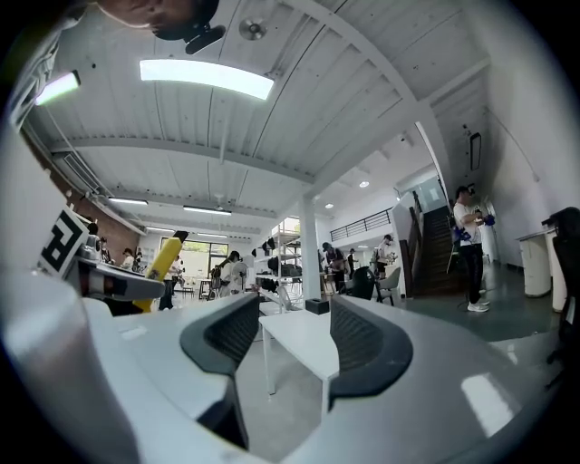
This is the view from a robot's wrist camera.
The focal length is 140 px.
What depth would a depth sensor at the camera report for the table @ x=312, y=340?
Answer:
0.59 metres
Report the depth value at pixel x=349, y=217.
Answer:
7.39 metres
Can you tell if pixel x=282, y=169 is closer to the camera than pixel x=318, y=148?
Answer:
no
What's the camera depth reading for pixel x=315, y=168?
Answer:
2.30 metres
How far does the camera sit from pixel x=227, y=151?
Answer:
1.79 metres
